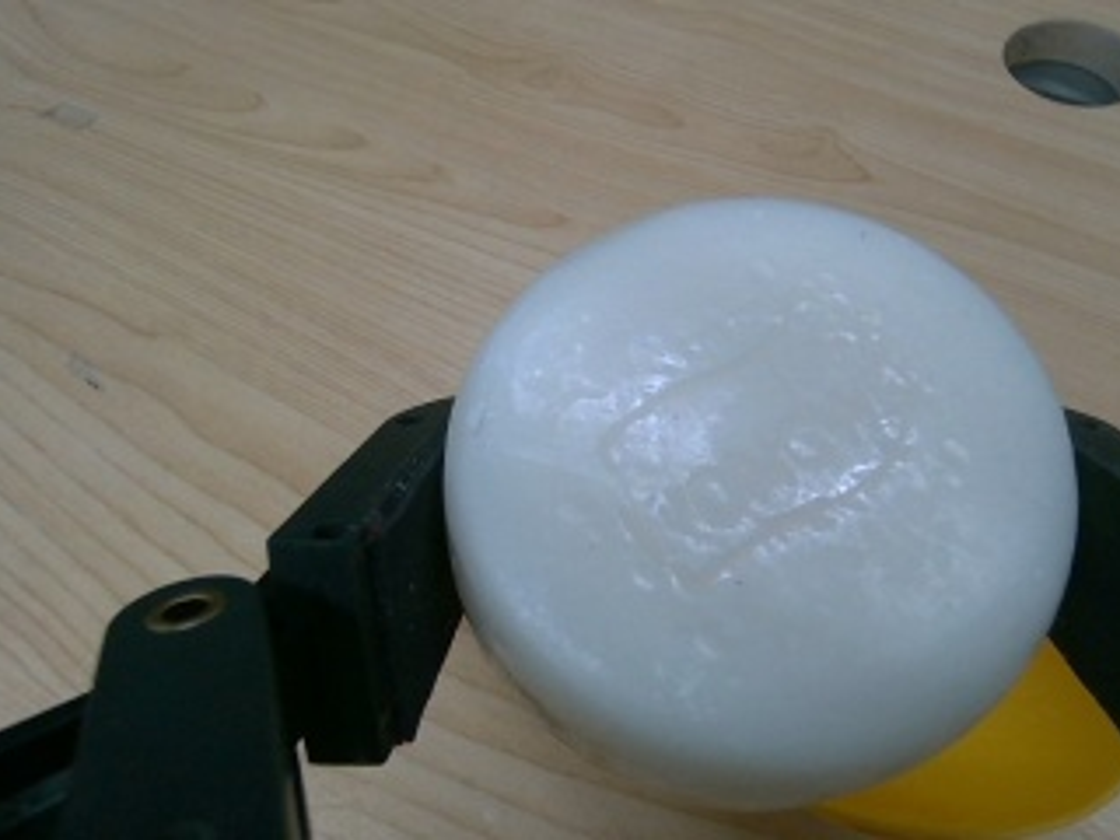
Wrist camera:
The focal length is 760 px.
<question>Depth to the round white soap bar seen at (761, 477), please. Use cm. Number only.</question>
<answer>7.2</answer>
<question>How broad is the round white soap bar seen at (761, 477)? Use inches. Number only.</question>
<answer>2.4</answer>
